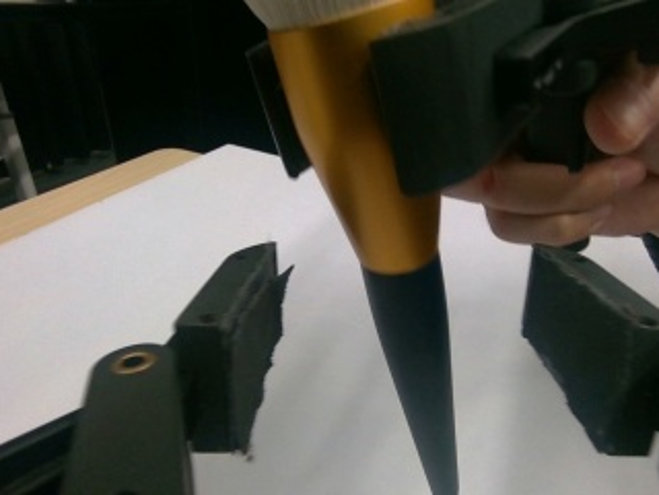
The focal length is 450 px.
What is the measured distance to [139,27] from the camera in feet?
4.437

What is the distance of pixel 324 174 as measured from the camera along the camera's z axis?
63 mm

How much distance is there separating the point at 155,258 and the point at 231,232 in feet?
0.226

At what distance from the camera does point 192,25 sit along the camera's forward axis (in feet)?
4.321

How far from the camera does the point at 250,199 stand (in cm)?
46.0

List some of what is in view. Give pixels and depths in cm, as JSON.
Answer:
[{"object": "black tapered handle", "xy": [417, 361], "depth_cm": 8.2}, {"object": "gold ferrule", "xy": [359, 155], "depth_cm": 5.8}]

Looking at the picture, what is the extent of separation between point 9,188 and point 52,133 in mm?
320

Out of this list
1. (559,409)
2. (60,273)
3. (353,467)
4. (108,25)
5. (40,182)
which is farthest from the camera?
(40,182)

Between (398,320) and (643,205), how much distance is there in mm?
151

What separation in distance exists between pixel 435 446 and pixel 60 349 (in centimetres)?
26.1

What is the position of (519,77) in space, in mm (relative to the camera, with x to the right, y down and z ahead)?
(25, -22, 56)

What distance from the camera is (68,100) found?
2038 millimetres

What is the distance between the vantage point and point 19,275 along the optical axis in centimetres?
34.0

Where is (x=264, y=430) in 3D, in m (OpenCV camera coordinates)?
(-0.033, 0.094, 0.234)

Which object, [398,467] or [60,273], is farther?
[60,273]

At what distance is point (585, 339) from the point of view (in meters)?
0.089

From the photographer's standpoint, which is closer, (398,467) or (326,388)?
(398,467)

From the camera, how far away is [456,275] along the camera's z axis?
1.170 ft
